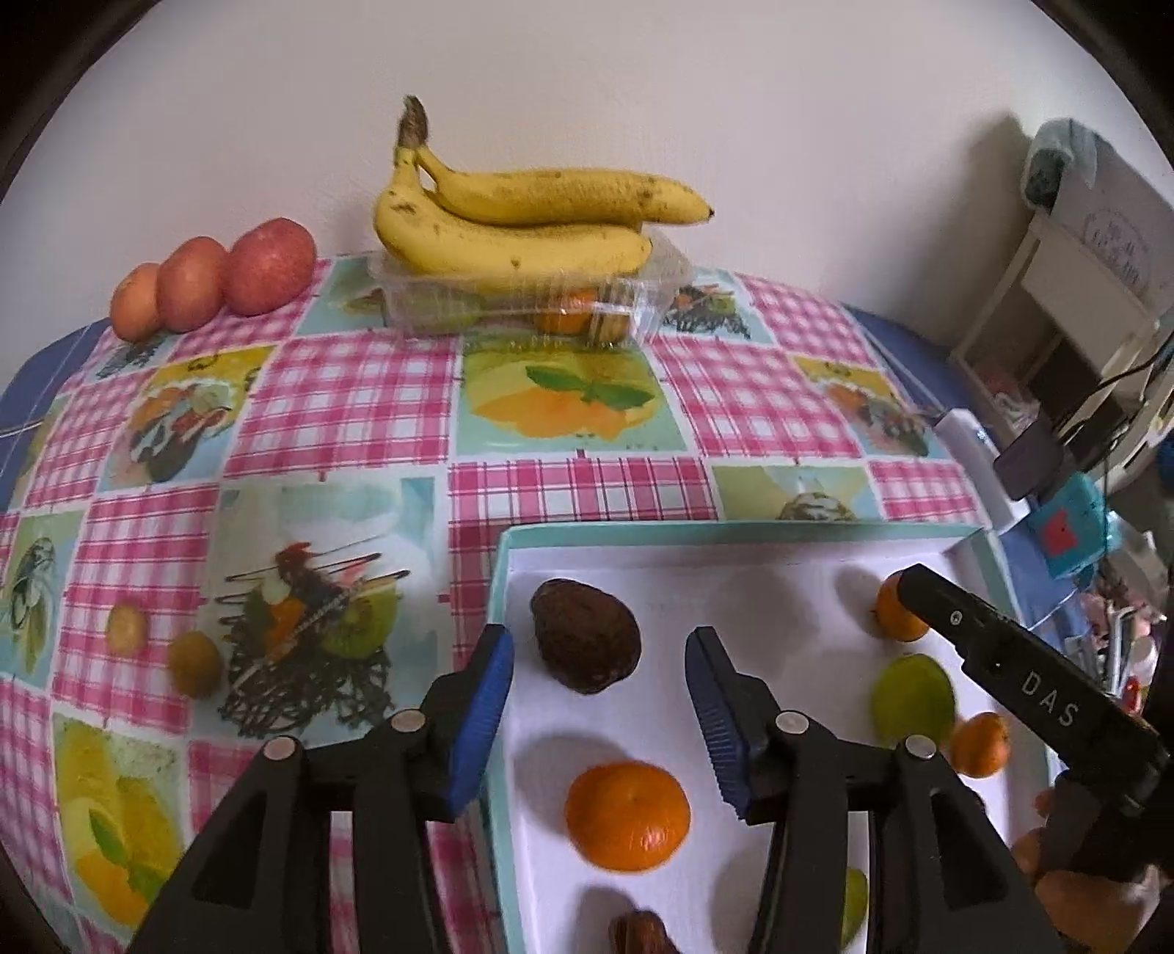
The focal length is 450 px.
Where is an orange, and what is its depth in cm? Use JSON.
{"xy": [625, 813], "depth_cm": 10.8}
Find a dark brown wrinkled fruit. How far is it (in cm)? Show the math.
Position in the image: (588, 637)
Endpoints: (576, 582), (600, 690)
Span in pixels = √((600 − 576)² + (690 − 582)²) = 111 px
Physical span ≈ 3.8 cm
Depth = focal length × physical span / span in pixels = 450 × 3.8 / 111 = 15.4 cm
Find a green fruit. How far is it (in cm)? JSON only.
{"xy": [910, 693], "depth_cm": 14.3}
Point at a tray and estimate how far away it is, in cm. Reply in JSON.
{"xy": [789, 594], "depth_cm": 19.3}
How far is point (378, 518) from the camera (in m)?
0.178
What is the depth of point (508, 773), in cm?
13.5
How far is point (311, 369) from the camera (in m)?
0.218
